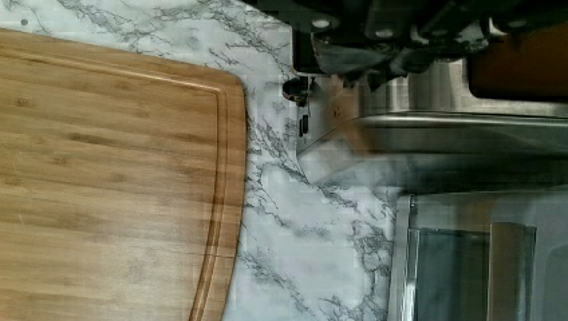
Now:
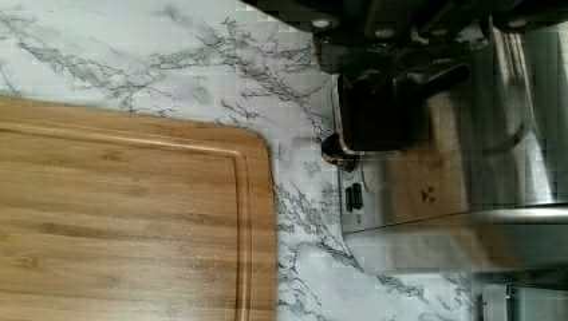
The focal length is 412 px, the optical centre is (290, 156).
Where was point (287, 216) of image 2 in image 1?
[256, 142]
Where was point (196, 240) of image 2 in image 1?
[185, 152]
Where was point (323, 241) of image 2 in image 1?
[283, 163]
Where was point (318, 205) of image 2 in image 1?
[281, 135]
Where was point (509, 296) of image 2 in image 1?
[413, 203]
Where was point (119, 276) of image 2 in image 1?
[127, 174]
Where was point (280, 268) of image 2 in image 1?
[249, 180]
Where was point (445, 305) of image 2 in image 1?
[373, 216]
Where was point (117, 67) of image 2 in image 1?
[127, 17]
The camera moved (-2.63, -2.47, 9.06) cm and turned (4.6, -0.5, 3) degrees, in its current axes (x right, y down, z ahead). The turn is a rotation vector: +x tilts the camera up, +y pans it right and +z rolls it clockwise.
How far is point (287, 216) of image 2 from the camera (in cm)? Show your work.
Same point in image 1: (256, 142)
Lens distortion: small
Corrected for the turn = (256, 142) rotated by (-4.6, 0.5, -3) degrees = (260, 177)
Shift in y = 177 - 216 = -39 px
Pixels from centre = 177 - 156 = 21 px
Depth = (focal length · move down - pixels from centre · move ahead) / shift = (412 · (-2.47) - 21 · 9.06) / (-39) = (-1017.64 - 190.26) / (-39) = -1207.9 / (-39) = 31.0 cm
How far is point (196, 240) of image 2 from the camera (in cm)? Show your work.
Same point in image 1: (185, 152)
Lens distortion: small
Corrected for the turn = (185, 152) rotated by (-4.6, 0.5, -3) degrees = (189, 191)
Shift in y = 191 - 240 = -49 px
Pixels from centre = 191 - 156 = 35 px
Depth = (focal length · move down - pixels from centre · move ahead) / shift = (412 · (-2.47) - 35 · 9.06) / (-49) = (-1017.64 - 317.1) / (-49) = -1334.74 / (-49) = 27.2 cm
